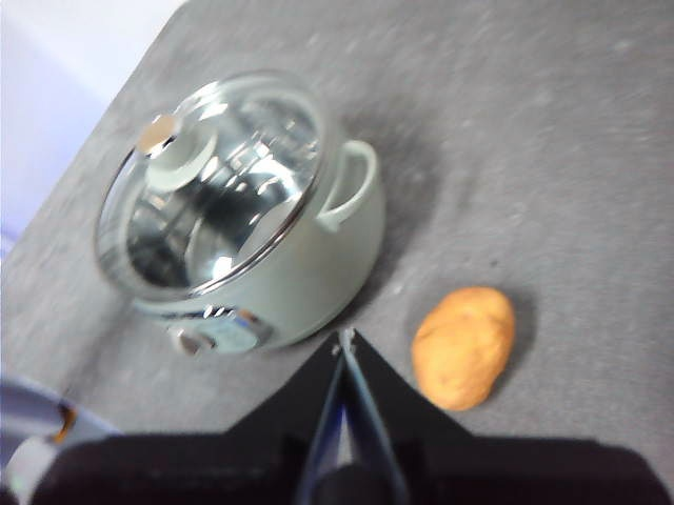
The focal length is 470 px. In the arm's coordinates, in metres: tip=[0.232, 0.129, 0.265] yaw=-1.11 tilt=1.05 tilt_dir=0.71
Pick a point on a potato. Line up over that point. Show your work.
Potato: at (463, 345)
Going straight down, the gripper lands at: (489, 494)
Offset right in the image ~ 0.006 m, ignoring height (the point only appears left of the landing spot because of the viewpoint)
Offset up in the image ~ 0.083 m
Image right, in the arm's axes = (cos(yaw), sin(yaw)) = (cos(-1.11), sin(-1.11)) = (0.445, -0.896)
Image up, in the arm's axes = (-sin(yaw), cos(yaw)) = (0.896, 0.445)
Move = offset right * image right + offset up * image up = 0.006 * (0.445, -0.896) + 0.083 * (0.896, 0.445) = (0.077, 0.032) m
New position = tip + move = (0.232, 0.129) + (0.077, 0.032) = (0.309, 0.161) m
Distance to move = sqrt(0.077**2 + 0.032**2) = 0.083 m
Lined up before moving (within 0.02 m)? 0.083 >= 0.02, so no
